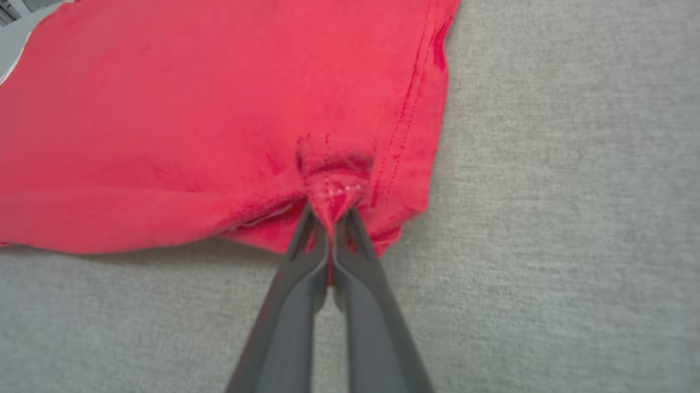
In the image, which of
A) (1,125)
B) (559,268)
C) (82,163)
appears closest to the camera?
(559,268)

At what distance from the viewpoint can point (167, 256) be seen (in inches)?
6.48

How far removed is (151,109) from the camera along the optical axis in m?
0.207

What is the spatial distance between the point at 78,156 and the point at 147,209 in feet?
0.277

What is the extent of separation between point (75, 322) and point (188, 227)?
82 millimetres

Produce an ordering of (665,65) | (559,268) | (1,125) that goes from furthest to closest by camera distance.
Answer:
1. (1,125)
2. (665,65)
3. (559,268)

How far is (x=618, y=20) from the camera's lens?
6.35 inches

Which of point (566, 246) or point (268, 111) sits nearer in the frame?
point (566, 246)

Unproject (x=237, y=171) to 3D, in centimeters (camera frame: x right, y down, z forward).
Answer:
(-5.4, -1.2, 16.7)

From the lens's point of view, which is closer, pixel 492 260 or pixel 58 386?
pixel 492 260

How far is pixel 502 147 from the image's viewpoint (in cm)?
14.6

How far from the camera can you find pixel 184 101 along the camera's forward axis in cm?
20.3

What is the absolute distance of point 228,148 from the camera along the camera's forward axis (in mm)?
175

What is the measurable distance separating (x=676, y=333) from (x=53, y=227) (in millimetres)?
264

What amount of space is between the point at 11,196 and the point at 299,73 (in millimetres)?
191

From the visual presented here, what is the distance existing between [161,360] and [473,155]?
0.513ft

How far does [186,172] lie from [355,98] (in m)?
0.093

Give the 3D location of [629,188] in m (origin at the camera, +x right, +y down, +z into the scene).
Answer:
(0.096, -0.003, 0.128)

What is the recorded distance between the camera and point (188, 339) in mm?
147

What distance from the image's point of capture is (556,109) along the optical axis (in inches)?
5.82

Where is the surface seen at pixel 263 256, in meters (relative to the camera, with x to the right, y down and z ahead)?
(-0.037, 0.026, 0.152)

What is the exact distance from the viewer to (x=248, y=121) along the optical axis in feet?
0.589

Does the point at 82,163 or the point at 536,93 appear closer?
the point at 536,93
